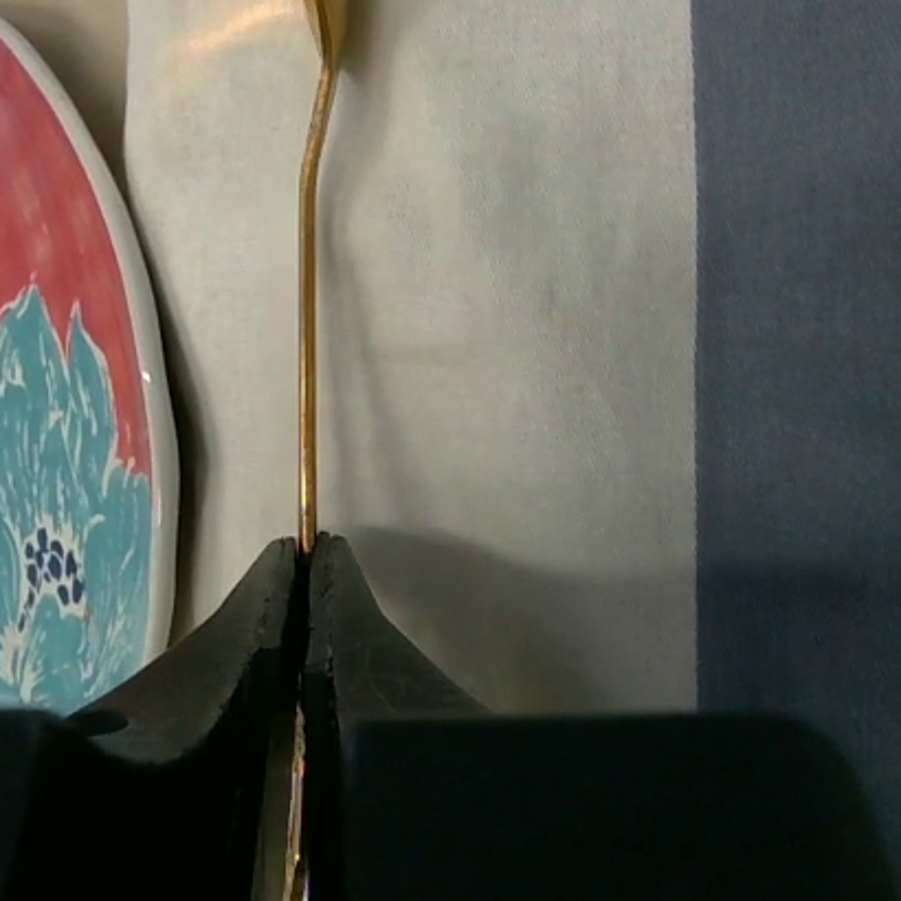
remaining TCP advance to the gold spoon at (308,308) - 1 inch
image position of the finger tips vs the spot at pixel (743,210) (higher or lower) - lower
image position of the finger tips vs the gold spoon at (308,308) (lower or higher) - lower
